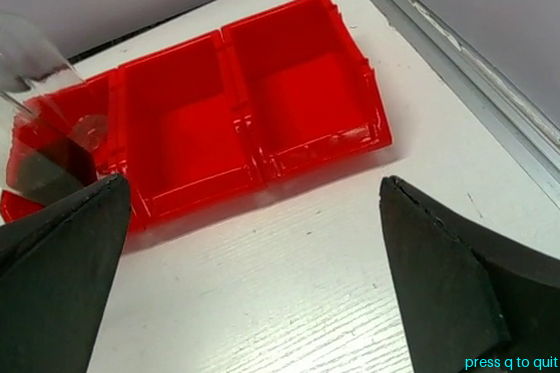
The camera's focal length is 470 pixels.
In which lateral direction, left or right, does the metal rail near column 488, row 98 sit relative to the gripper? right
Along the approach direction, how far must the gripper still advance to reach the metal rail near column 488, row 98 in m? 0.25m
